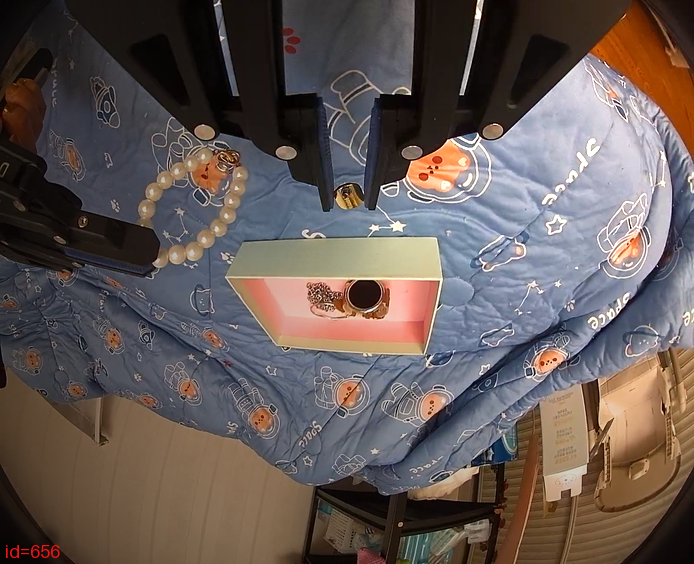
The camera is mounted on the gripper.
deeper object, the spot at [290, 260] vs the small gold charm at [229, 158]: The spot at [290, 260]
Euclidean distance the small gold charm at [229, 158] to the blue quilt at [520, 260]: 28.8 cm
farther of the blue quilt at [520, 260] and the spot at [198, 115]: The blue quilt at [520, 260]
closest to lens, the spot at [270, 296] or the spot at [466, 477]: The spot at [270, 296]
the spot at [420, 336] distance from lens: 32.6 cm
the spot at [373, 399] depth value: 41.5 cm
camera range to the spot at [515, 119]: 5.7 cm
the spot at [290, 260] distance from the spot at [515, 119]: 21.0 cm
